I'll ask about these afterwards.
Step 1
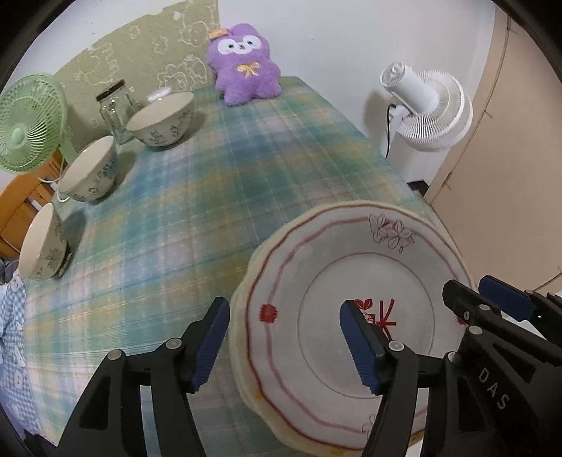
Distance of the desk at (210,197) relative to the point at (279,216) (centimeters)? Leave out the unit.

8.9

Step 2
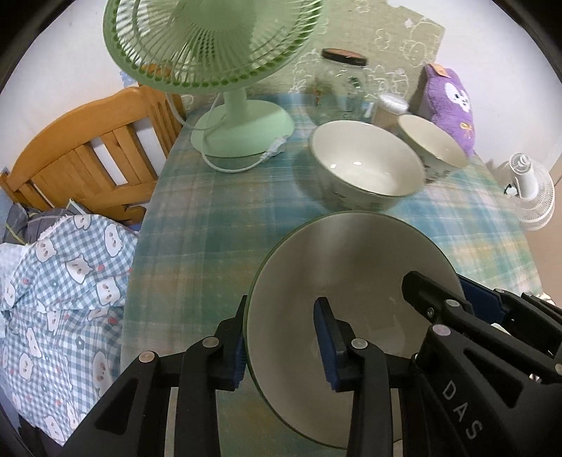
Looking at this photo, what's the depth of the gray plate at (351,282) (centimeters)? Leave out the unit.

13.6

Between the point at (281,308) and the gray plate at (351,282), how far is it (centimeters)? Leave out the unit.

5.4

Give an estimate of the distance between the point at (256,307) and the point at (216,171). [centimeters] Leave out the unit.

23.2

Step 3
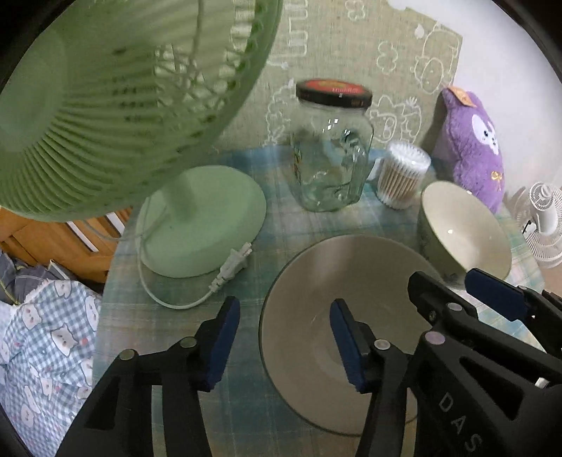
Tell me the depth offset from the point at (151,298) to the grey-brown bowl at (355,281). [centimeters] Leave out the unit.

-4.2

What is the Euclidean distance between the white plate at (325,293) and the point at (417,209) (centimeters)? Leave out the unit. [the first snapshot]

16.9

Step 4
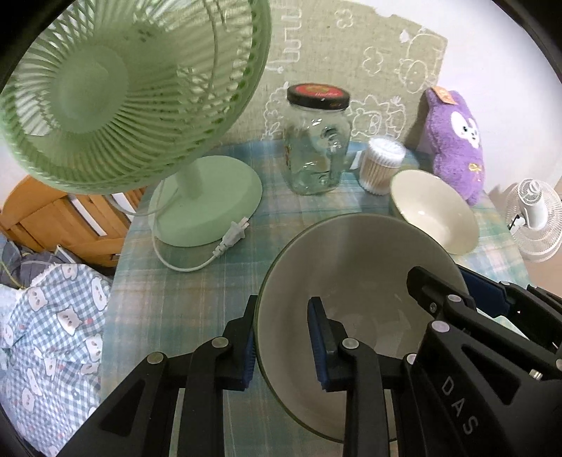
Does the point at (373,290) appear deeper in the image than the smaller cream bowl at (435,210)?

nope

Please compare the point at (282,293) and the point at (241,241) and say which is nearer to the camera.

point at (282,293)

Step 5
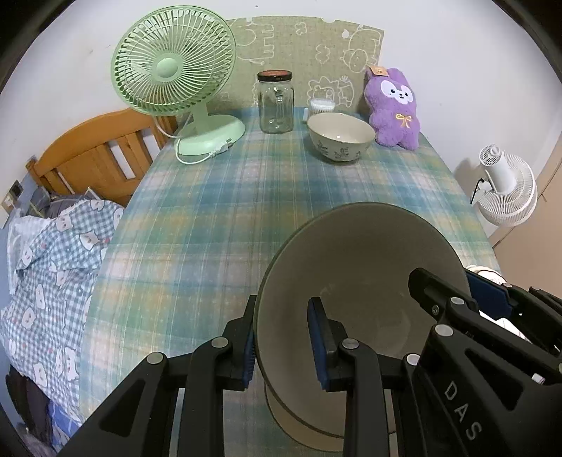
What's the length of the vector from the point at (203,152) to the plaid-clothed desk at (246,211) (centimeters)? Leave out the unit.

20.3

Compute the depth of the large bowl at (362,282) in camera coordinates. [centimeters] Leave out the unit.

13.7

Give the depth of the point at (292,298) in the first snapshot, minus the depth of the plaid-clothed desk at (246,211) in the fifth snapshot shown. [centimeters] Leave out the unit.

-17.3

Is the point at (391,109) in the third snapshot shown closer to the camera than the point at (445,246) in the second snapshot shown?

nope

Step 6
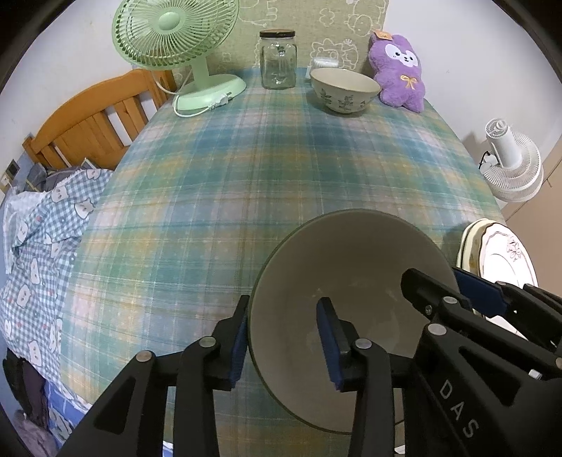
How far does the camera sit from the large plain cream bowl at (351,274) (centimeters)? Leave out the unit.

14.2

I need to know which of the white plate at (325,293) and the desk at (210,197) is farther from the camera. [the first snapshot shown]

desk

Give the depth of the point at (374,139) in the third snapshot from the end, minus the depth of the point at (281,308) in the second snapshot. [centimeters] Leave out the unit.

14.7

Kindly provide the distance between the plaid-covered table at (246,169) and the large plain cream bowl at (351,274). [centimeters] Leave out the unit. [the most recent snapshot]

19.2

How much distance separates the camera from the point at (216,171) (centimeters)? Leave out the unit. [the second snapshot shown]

27.0

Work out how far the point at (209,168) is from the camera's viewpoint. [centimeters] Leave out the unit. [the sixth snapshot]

26.6

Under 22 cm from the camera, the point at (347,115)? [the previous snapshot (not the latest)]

nope

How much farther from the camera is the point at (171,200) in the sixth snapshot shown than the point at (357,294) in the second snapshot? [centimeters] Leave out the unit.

10.4

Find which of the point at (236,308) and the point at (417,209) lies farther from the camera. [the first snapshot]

point at (417,209)

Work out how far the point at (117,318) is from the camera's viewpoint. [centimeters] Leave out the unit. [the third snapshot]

17.2

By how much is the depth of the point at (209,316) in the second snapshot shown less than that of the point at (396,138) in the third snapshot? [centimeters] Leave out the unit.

12.9

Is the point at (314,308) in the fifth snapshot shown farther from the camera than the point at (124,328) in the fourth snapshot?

nope

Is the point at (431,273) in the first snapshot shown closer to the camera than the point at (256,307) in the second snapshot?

nope

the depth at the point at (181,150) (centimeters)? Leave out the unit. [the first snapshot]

29.9

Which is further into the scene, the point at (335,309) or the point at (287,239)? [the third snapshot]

point at (287,239)

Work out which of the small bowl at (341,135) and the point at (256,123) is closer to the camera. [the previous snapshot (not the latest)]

small bowl at (341,135)

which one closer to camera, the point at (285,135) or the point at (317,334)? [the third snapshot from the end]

point at (317,334)

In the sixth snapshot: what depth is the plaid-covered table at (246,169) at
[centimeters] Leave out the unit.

26.2

